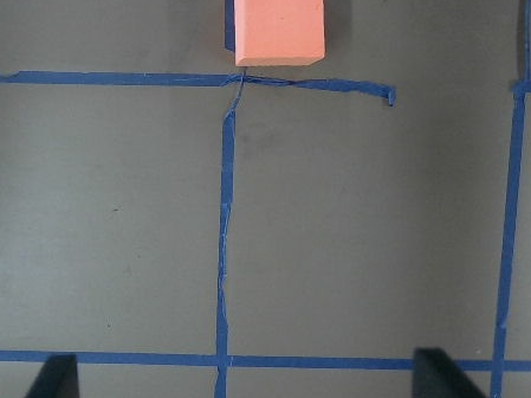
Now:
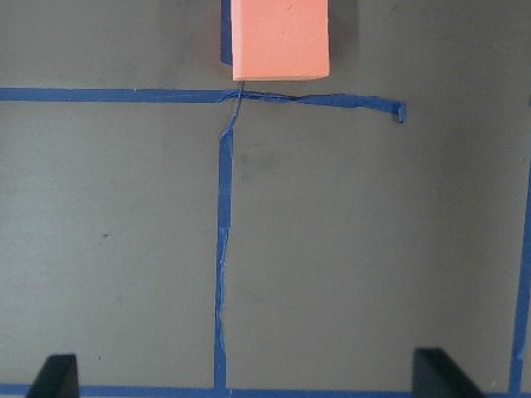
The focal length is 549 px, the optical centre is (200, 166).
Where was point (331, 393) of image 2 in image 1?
[326, 361]
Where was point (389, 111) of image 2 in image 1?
[380, 95]
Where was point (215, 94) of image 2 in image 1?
[219, 78]
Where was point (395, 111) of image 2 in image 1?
[385, 95]
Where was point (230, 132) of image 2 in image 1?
[232, 113]
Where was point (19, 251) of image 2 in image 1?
[34, 224]
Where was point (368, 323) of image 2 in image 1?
[360, 294]
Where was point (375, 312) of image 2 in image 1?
[367, 283]
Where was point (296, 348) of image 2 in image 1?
[293, 318]
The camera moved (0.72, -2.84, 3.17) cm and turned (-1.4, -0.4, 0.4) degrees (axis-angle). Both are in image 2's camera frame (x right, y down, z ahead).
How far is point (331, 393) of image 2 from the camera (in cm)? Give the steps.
Match in image 1: (326, 361)
Lens distortion: small
With the camera's turn undone = (326, 361) rotated by (1.4, 0.4, -0.4) degrees = (330, 345)
Disparity in y = 345 - 393 = -48 px
Pixels from centre = 345 - 166 = 179 px
Depth = (focal length * move down - pixels from centre * move ahead) / disparity = (549 * (-2.84) - 179 * 3.17) / (-48) = (-1559.16 - 567.43) / (-48) = -2126.59 / (-48) = 44.3 cm
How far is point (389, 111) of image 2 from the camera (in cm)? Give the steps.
Match in image 1: (380, 95)
Lens distortion: small
With the camera's turn undone = (380, 95) rotated by (1.4, 0.4, -0.4) degrees = (384, 80)
Disparity in y = 80 - 111 = -31 px
Pixels from centre = 80 - 166 = -86 px
Depth = (focal length * move down - pixels from centre * move ahead) / disparity = (549 * (-2.84) - (-86) * 3.17) / (-31) = (-1559.16 - (-272.62)) / (-31) = -1286.54 / (-31) = 41.5 cm
